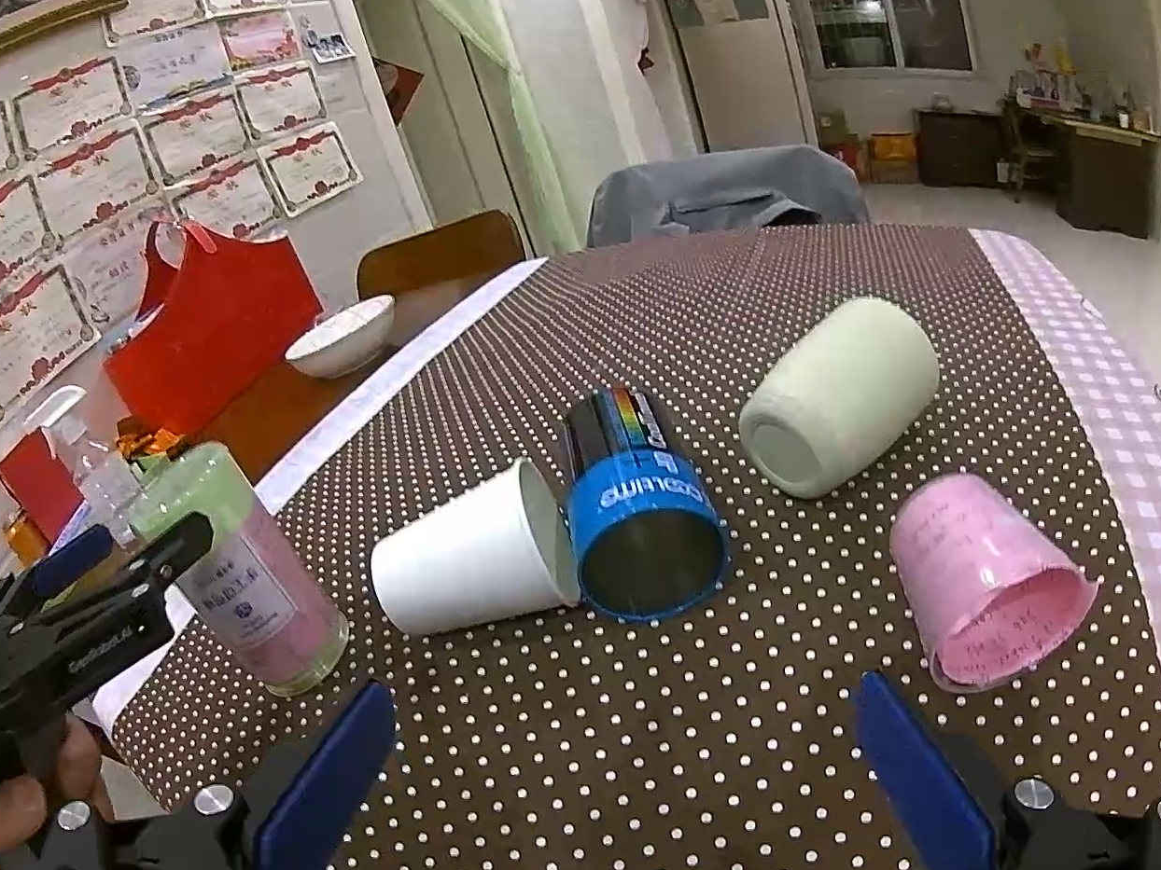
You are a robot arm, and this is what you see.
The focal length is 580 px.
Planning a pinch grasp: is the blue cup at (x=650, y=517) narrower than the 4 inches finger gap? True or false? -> True.
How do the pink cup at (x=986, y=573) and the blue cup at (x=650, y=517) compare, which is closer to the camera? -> The pink cup.
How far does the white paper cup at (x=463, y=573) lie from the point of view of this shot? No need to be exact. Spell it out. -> Ten inches.
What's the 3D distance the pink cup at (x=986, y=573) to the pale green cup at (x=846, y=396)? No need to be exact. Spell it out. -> Five inches.
